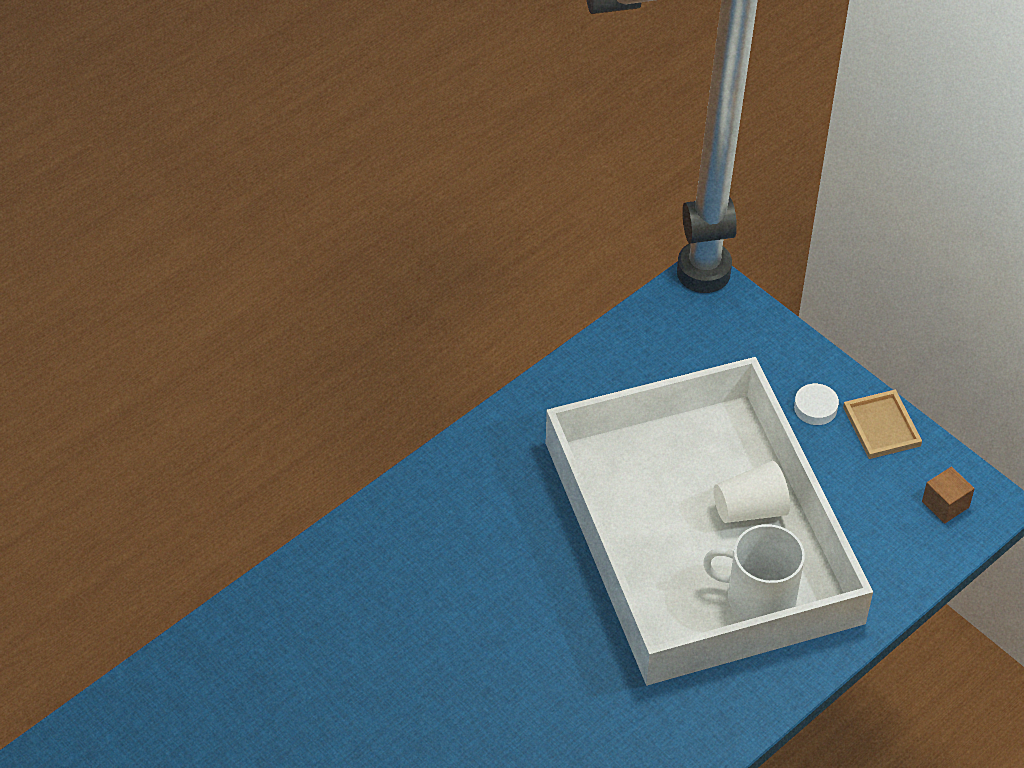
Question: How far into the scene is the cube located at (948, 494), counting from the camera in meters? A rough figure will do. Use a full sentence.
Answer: The cube located at (948, 494) has a depth from the camera of 3.1 m.

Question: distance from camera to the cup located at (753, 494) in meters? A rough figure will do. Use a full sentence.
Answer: The cup located at (753, 494) sits 3.0 m from the camera.

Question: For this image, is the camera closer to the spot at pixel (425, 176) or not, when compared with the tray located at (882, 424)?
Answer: Nope.

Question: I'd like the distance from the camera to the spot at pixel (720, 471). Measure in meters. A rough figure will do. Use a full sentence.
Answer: The spot at pixel (720, 471) lies at roughly 3.1 m from the camera.

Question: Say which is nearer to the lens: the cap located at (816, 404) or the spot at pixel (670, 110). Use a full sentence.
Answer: The cap located at (816, 404) and the spot at pixel (670, 110) differ in depth, and the closer of them is the cap located at (816, 404).

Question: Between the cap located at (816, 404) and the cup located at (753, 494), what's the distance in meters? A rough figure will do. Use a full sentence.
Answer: From the cap located at (816, 404) to the cup located at (753, 494) it is 0.2 m.

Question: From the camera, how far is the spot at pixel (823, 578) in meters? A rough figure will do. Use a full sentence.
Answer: The camera sees the spot at pixel (823, 578) at a depth of 3.0 m.

